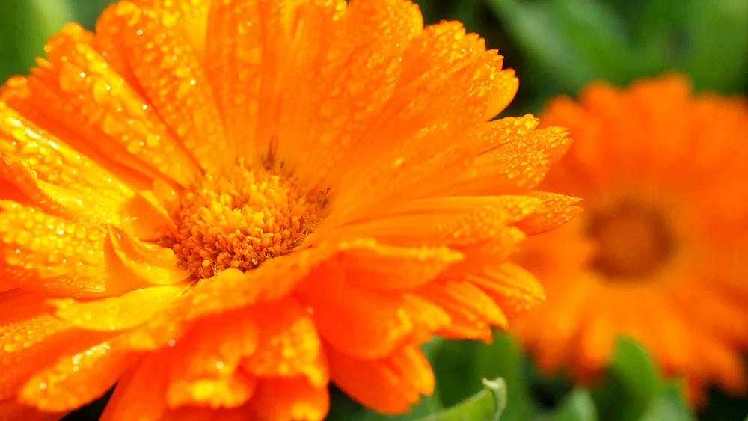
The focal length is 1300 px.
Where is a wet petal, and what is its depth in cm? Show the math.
Pixel: (106, 108)
Endpoints: (45, 50), (187, 183)
Size in pixels = √((187 − 45)² + (183 − 50)²) = 195 px
Physical size ≈ 2.1 cm
Depth = focal length × physical size / size in pixels = 1300 × 2.1 / 195 = 14.0 cm
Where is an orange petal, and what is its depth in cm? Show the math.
Pixel: (446, 220)
Endpoints: (320, 229), (542, 207)
Size in pixels = √((542 − 320)² + (229 − 207)²) = 223 px
Physical size ≈ 2.2 cm
Depth = focal length × physical size / size in pixels = 1300 × 2.2 / 223 = 12.8 cm
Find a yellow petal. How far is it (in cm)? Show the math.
Pixel: (118, 309)
Endpoints: (55, 315), (185, 298)
Size in pixels = √((185 − 55)² + (315 − 298)²) = 131 px
Physical size ≈ 1.3 cm
Depth = focal length × physical size / size in pixels = 1300 × 1.3 / 131 = 12.9 cm
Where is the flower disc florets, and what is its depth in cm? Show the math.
Pixel: (239, 220)
Endpoints: (167, 240), (316, 201)
Size in pixels = √((316 − 167)² + (240 − 201)²) = 154 px
Physical size ≈ 1.8 cm
Depth = focal length × physical size / size in pixels = 1300 × 1.8 / 154 = 15.2 cm
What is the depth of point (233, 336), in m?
0.122
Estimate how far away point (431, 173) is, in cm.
12.9
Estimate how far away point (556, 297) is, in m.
0.220
